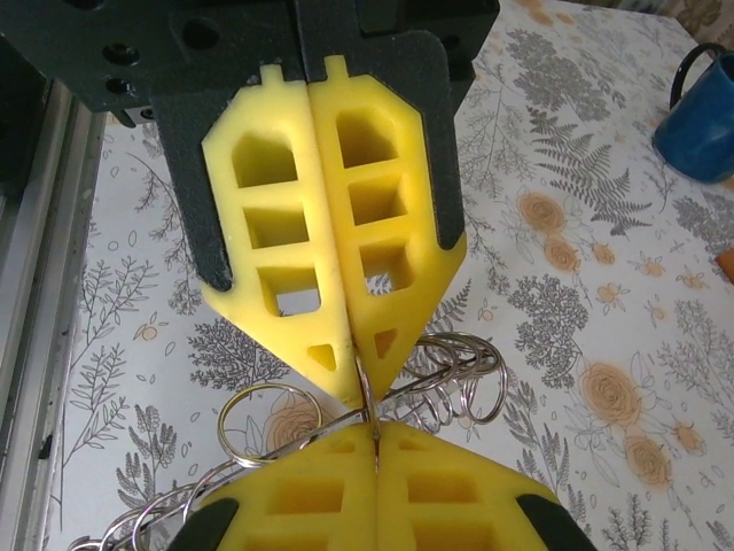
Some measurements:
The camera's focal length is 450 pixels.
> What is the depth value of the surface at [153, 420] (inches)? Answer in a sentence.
The distance from the camera to the surface at [153, 420] is 8.6 in.
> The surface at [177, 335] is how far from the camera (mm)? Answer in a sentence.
In camera coordinates, the surface at [177, 335] has a depth of 243 mm.
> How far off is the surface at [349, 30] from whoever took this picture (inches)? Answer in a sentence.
The surface at [349, 30] has a depth from the camera of 3.1 in.
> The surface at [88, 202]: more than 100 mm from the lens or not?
Yes.
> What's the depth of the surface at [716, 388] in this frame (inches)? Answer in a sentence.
Measured from the camera, the surface at [716, 388] is 12.0 in away.
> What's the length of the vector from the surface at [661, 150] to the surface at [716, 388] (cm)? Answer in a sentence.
The straight-line distance between the surface at [661, 150] and the surface at [716, 388] is 24.6 cm.
